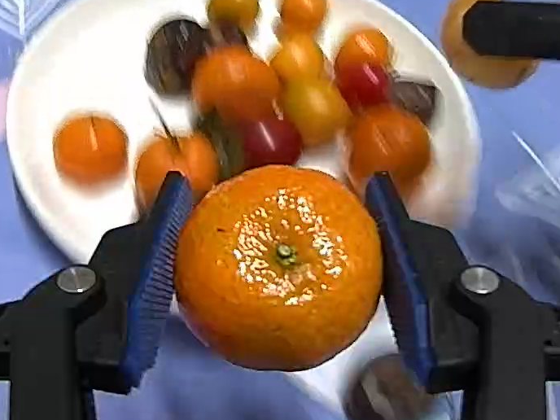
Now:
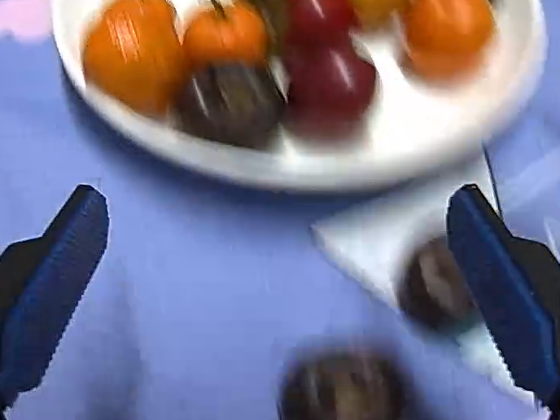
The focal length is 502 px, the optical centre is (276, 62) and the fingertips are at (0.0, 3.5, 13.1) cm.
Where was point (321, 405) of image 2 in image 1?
out of view
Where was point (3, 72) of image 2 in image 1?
out of view
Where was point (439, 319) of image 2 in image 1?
out of view
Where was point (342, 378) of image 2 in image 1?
out of view
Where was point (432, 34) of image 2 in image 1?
[374, 165]
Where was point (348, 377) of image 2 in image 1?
out of view
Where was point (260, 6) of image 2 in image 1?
[210, 132]
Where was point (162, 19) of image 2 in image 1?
[115, 147]
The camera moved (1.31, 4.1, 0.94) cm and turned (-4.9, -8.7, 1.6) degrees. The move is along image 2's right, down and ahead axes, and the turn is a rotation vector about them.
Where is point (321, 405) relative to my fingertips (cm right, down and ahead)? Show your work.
Match in image 1: out of view, so can't triangulate
Depth by eye ≈ 12.5 cm
Right of the camera ≈ 1.3 cm
Down from the camera ≈ 10.4 cm
From the fingertips = (right, down, depth) − fingertips = (1.3, 10.4, 12.5) − (0.0, 3.5, 13.1) = (1.3, 6.9, -0.6) cm
Between the fingers? no
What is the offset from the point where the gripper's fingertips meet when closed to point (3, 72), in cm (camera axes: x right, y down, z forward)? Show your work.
Match in image 1: out of view, so can't triangulate
Depth by eye ≈ 24.8 cm
Right of the camera ≈ -15.1 cm
Down from the camera ≈ 0.5 cm
From the fingertips = (right, down, depth) − fingertips = (-15.1, 0.5, 24.8) − (0.0, 3.5, 13.1) = (-15.1, -3.0, 11.7) cm
Between the fingers? no
